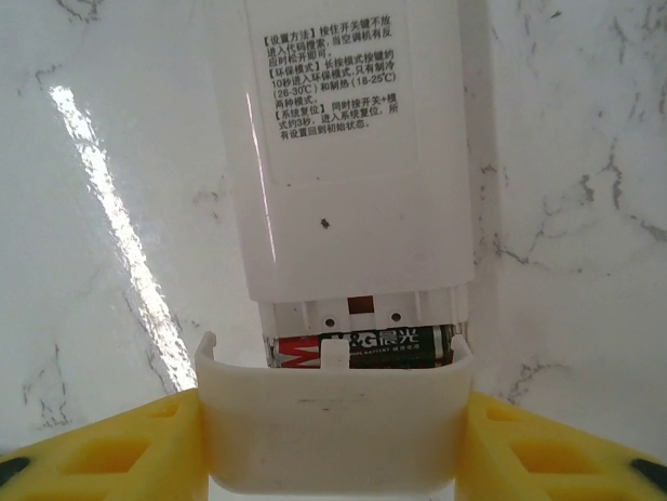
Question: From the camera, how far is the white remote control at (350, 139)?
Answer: 8.9 cm

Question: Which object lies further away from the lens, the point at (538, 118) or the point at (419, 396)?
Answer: the point at (538, 118)

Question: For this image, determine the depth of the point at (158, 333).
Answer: 12.1 cm

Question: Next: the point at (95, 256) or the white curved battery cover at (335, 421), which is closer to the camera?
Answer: the white curved battery cover at (335, 421)

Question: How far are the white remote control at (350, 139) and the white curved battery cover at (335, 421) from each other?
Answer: 5.6 cm

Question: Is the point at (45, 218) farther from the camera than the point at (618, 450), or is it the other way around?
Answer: the point at (45, 218)

